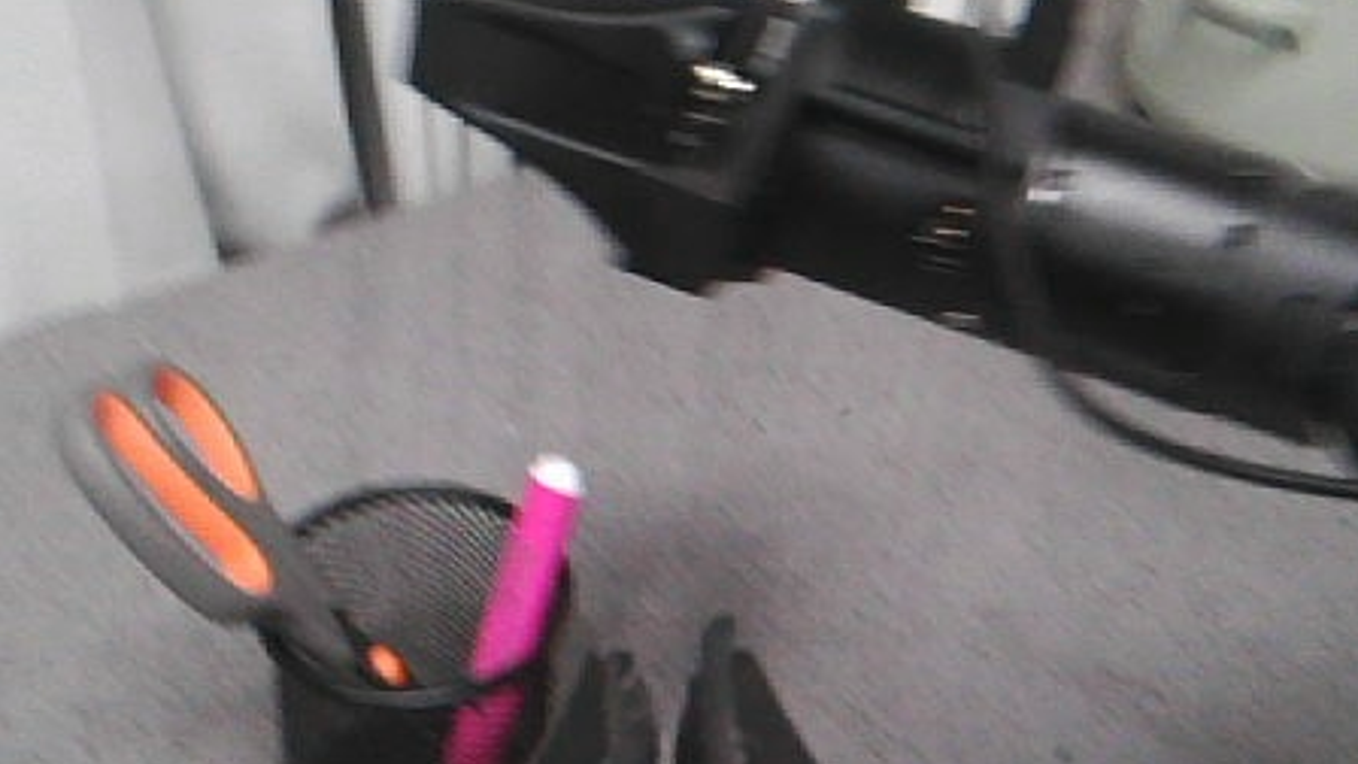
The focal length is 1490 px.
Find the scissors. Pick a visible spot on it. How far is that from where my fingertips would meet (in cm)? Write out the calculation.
Where the fingertips would meet: at (666, 759), depth ≈ 11.6 cm
Scissors: at (156, 453), depth ≈ 36.8 cm
Forward = object depth - fingertip depth = 36.8 - 11.6 = 25.2 cm
Right of the fingertips ≈ -12.6 cm
Down from the fingertips ≈ -0.4 cm
Distance = √(forward² + right² + down²) = √(25.2² + (-12.6)² + (-0.4)²) = 28.2 cm
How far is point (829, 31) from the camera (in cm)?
30.3
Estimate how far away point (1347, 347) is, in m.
0.277
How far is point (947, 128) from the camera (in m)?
0.290
